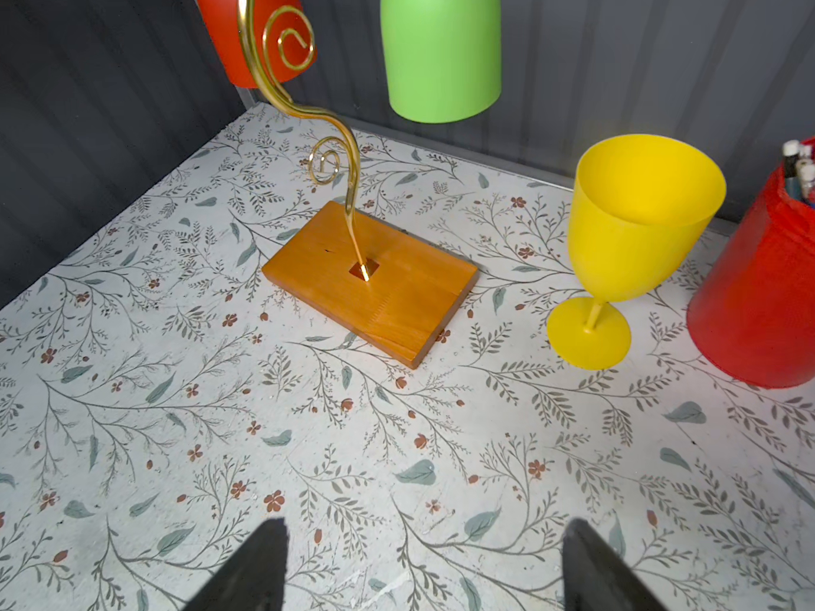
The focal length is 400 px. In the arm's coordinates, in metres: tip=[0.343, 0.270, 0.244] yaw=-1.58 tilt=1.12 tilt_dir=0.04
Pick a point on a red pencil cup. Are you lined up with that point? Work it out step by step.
Red pencil cup: pixel (808, 286)
Where the gripper would land if lowered vertically: (457, 601)
Error right in the image ≈ 0.236 m
Error up in the image ≈ 0.144 m
Image right, in the arm's axes = (cos(yaw), sin(yaw)) = (cos(-1.58), sin(-1.58)) = (-0.009, -1.000)
Image up, in the arm's axes = (-sin(yaw), cos(yaw)) = (1.000, -0.009)
Move = error right × image right + error up × image up = 0.236 × (-0.009, -1.000) + 0.144 × (1.000, -0.009) = (0.142, -0.237) m
Goal = tip + move = (0.343, 0.270) + (0.142, -0.237) = (0.485, 0.033) m
Distance to move = √(0.142² + (-0.237)²) = 0.276 m
Lined up (within 0.02 m)? 0.276 ≥ 0.02, so no
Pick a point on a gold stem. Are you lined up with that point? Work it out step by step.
Gold stem: pixel (274, 90)
Where the gripper would land if lowered vertically: (457, 601)
Error right in the image ≈ -0.097 m
Error up in the image ≈ 0.254 m
Image right, in the arm's axes = (cos(yaw), sin(yaw)) = (cos(-1.58), sin(-1.58)) = (-0.009, -1.000)
Image up, in the arm's axes = (-sin(yaw), cos(yaw)) = (1.000, -0.009)
Move = error right × image right + error up × image up = -0.097 × (-0.009, -1.000) + 0.254 × (1.000, -0.009) = (0.255, 0.095) m
Goal = tip + move = (0.343, 0.270) + (0.255, 0.095) = (0.598, 0.365) m
Distance to move = √(0.255² + 0.095²) = 0.272 m
Lined up (within 0.02 m)? 0.272 ≥ 0.02, so no
